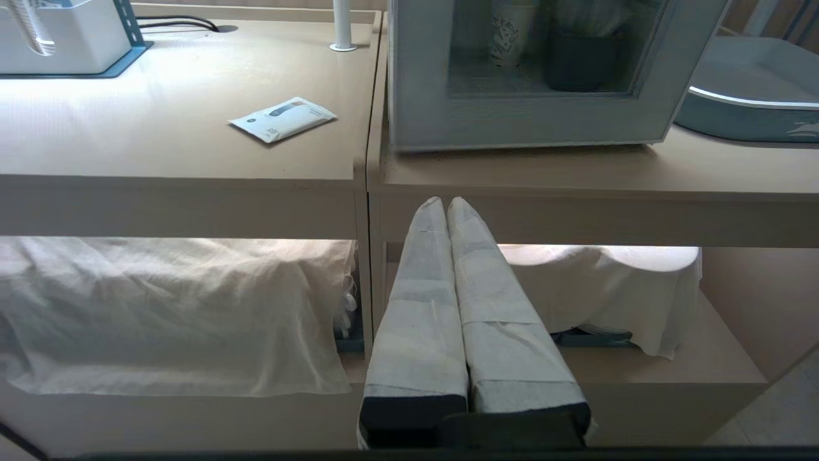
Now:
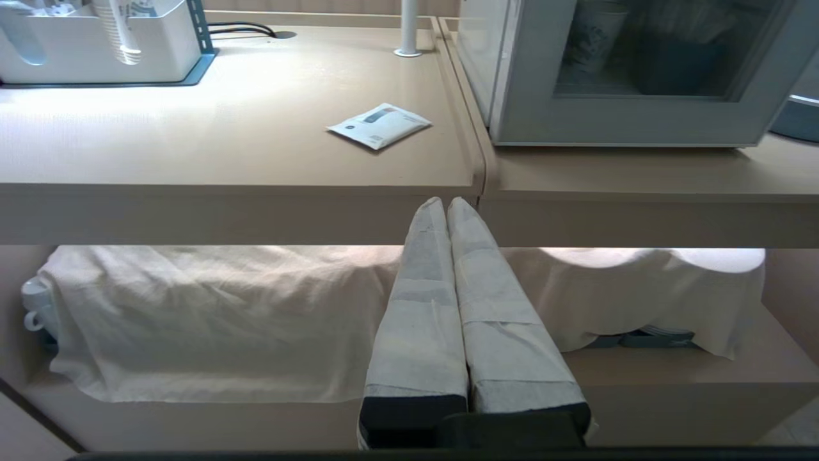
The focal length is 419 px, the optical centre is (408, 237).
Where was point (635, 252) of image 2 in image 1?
[564, 250]
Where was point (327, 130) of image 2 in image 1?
[228, 124]
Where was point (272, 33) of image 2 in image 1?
[214, 27]
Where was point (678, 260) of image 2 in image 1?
[607, 258]
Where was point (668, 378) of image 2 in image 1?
[605, 377]
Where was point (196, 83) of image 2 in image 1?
[116, 75]
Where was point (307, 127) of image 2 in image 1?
[210, 120]
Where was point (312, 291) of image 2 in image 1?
[238, 285]
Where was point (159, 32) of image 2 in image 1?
[71, 23]
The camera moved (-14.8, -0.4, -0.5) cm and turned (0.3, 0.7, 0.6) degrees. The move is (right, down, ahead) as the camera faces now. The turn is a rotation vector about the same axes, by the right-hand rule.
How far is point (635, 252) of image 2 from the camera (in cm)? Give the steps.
Match in image 1: (564, 250)
Lens distortion: small
With the camera's turn undone = (564, 250) rotated by (-0.3, -0.7, -0.6) degrees = (558, 251)
Disparity in x = 558 - 635 = -77 px
Pixels from centre = 558 - 408 = 150 px
Depth = (focal length * move right - pixels from centre * move ahead) / disparity = (419 * (-14.8) - 150 * (-0.5)) / (-77) = (-6201.2 - (-75)) / (-77) = -6126.2 / (-77) = 79.6 cm
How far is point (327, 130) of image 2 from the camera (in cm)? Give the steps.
Match in image 1: (228, 124)
Lens distortion: small
With the camera's turn undone = (228, 124) rotated by (-0.3, -0.7, -0.6) degrees = (221, 128)
Disparity in x = 221 - 327 = -106 px
Pixels from centre = 221 - 408 = -187 px
Depth = (focal length * move right - pixels from centre * move ahead) / disparity = (419 * (-14.8) - (-187) * (-0.5)) / (-106) = (-6201.2 - 93.5) / (-106) = -6294.7 / (-106) = 59.4 cm
